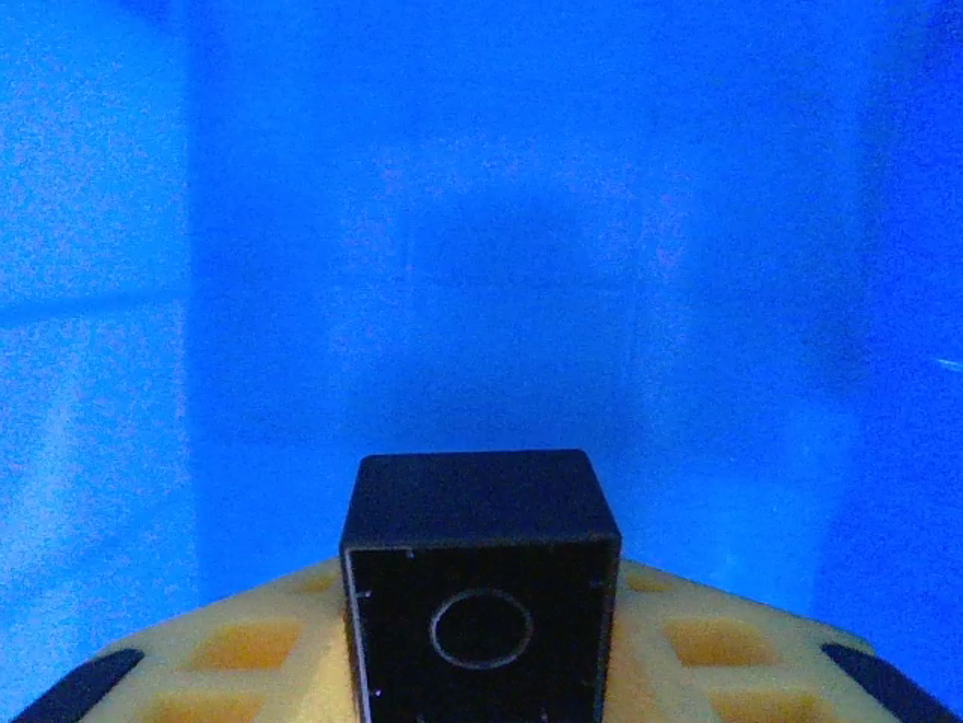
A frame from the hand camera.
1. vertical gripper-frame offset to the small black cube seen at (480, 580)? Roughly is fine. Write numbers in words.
Eighteen millimetres up.
